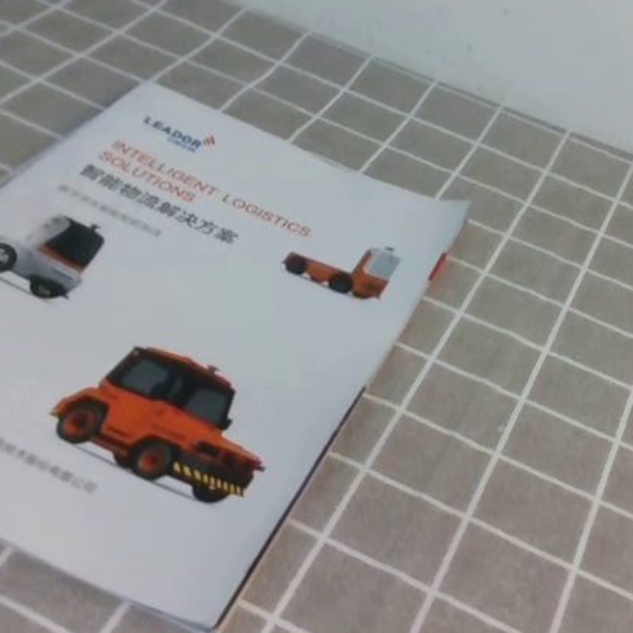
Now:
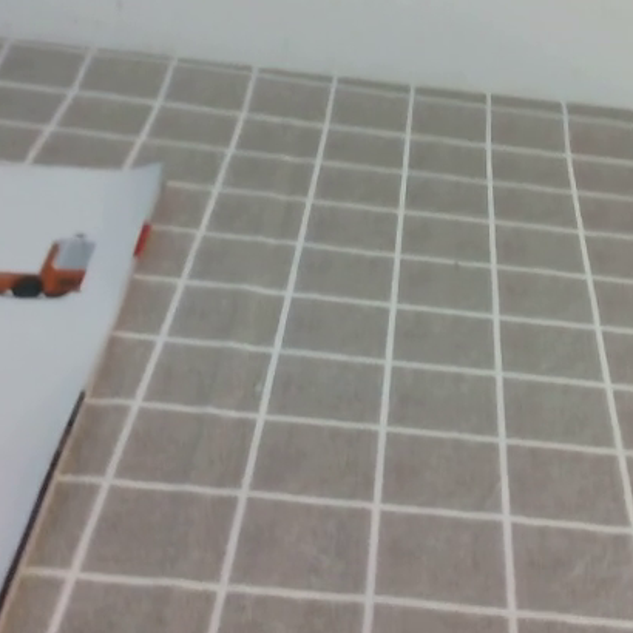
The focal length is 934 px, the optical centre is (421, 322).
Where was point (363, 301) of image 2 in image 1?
[608, 377]
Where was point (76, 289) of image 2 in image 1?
[377, 296]
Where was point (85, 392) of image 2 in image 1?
[365, 388]
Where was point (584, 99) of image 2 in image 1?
out of view
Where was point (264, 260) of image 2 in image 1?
[532, 313]
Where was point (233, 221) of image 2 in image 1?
[514, 269]
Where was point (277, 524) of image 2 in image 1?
[488, 553]
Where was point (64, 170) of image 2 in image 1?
[388, 187]
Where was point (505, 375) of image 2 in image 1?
out of view
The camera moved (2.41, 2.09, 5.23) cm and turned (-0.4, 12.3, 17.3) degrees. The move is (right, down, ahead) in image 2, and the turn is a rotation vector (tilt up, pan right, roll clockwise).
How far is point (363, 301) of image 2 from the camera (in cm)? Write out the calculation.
Same point in image 1: (608, 377)
Lens distortion: small
With the camera's turn undone = (608, 377) rotated by (0.4, -12.3, -17.3) degrees = (415, 342)
Parallax in x = 415 − 363 = 52 px
Pixels from centre = 415 − 421 = -6 px
Depth = (focal length × move right − pixels from centre × move ahead) ÷ parallax = (934 × 2.41 − (-6) × 5.23) ÷ 52 = (2250.94 − (-31.38)) ÷ 52 = 2282.32 ÷ 52 = 43.9 cm
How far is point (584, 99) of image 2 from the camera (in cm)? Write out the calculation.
Same point in image 1: out of view, so can't triangulate
Depth by eye ≈ 61.0 cm
